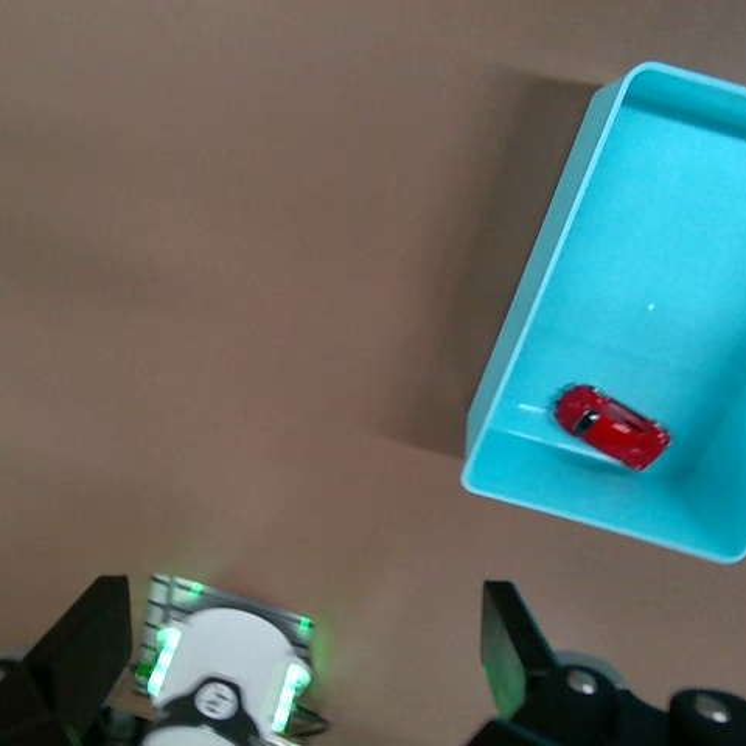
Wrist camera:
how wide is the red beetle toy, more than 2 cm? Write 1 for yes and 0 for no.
1
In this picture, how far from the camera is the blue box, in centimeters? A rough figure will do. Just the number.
39
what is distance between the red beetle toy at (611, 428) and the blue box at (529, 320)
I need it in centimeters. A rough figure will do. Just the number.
16
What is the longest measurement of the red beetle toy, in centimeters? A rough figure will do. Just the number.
9
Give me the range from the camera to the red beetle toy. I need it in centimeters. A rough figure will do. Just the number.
49
